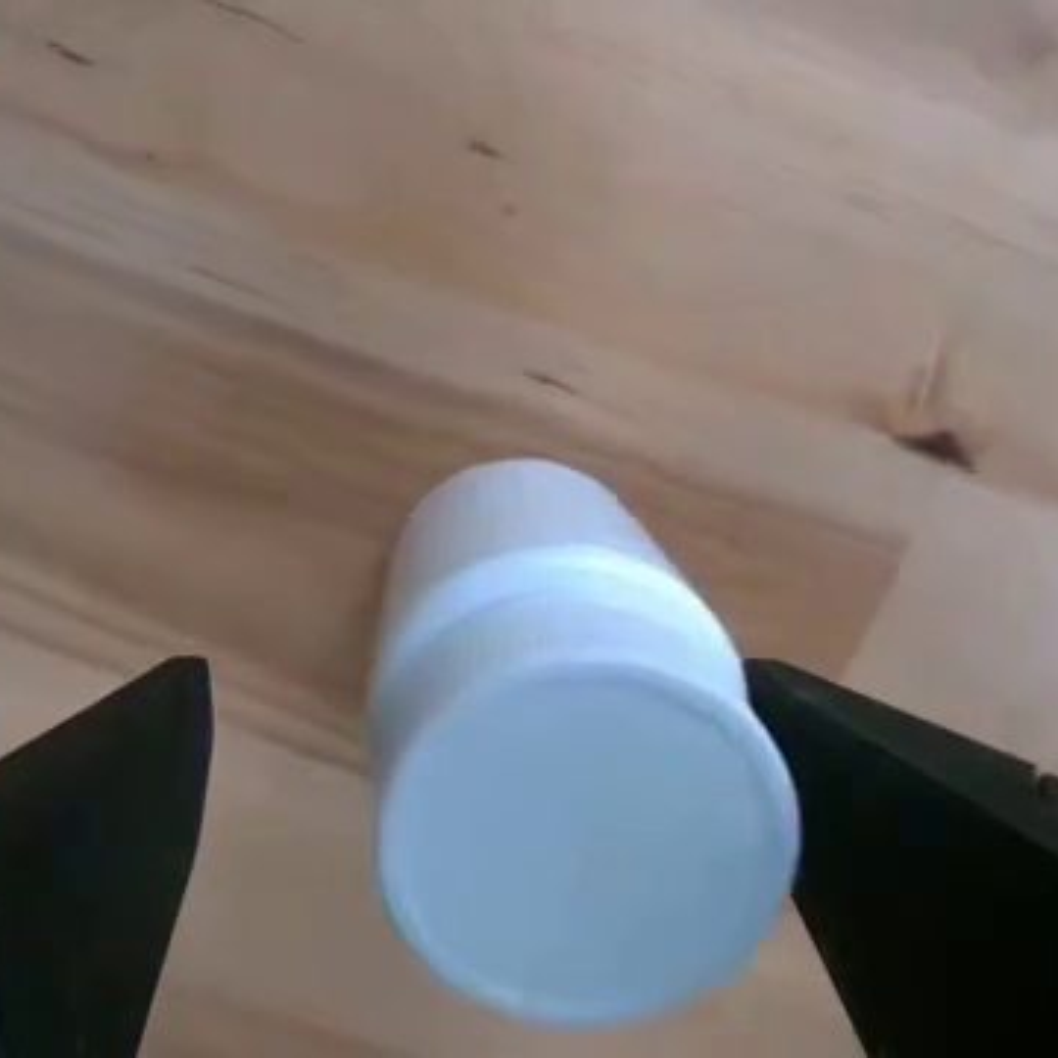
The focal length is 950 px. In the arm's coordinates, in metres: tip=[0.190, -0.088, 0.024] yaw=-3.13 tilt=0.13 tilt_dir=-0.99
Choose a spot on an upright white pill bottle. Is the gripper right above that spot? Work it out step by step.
Upright white pill bottle: pixel (568, 780)
Spot straight below the gripper: (492, 693)
Error right in the image ≈ 0.005 m
Error up in the image ≈ 0.009 m, ignoring height (the point only appears below the landing spot because of the viewpoint)
Image right, in the arm's axes = (cos(yaw), sin(yaw)) = (cos(-3.13), sin(-3.13)) = (-1.000, -0.012)
Image up, in the arm's axes = (-sin(yaw), cos(yaw)) = (0.012, -1.000)
Move = error right × image right + error up × image up = 0.005 × (-1.000, -0.012) + 0.009 × (0.012, -1.000) = (-0.005, -0.009) m
Goal = tip + move = (0.190, -0.088) + (-0.005, -0.009) = (0.185, -0.097) m
Length of the move = √((-0.005)² + (-0.009)²) = 0.010 m
Lined up (within 0.02 m)? 0.010 < 0.02, so yes
